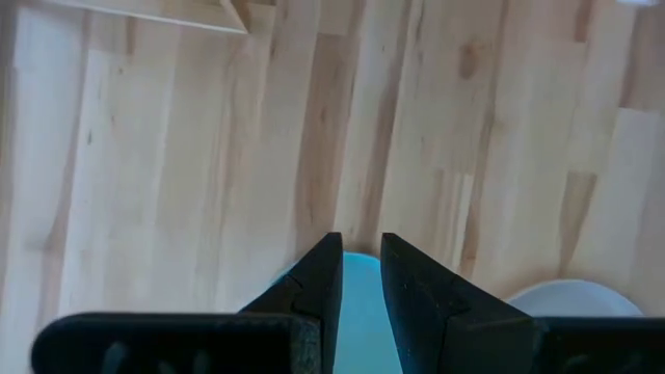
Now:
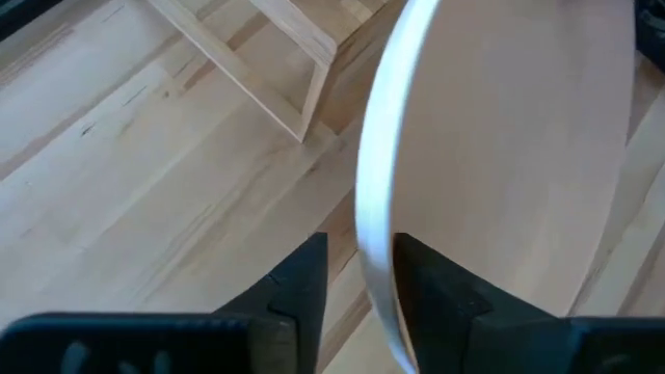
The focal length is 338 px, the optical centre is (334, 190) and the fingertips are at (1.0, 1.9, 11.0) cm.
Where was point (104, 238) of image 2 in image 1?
[161, 206]
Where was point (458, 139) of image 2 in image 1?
out of view
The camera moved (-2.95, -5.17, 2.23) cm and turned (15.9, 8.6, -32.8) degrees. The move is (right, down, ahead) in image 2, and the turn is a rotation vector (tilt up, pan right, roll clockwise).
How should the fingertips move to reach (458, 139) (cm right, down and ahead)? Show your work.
Match in image 1: out of view, so can't triangulate
Depth ≈ 14.1 cm
Right of the camera = (x - centre x) · depth / focal length = (458 - 334) · 14.1 / 338 = 5.2 cm
Down from the camera = (y - centre y) · depth / focal length = (139 - 190) · 14.1 / 338 = -2.1 cm
Offset = (right, down, depth) - fingertips = (5.2, -2.1, 14.1) - (1.0, 1.9, 11.0) = (4.2, -4.0, 3.1) cm
Would the fingertips close on that exact spot? no
